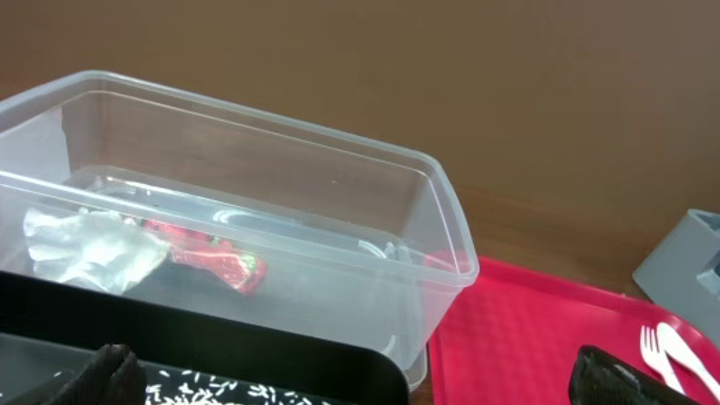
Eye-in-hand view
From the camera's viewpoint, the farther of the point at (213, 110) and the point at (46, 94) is the point at (213, 110).
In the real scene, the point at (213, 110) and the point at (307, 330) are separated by 21 centimetres, point to point.
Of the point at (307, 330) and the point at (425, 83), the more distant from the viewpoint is the point at (425, 83).
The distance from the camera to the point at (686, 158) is 63 centimetres.
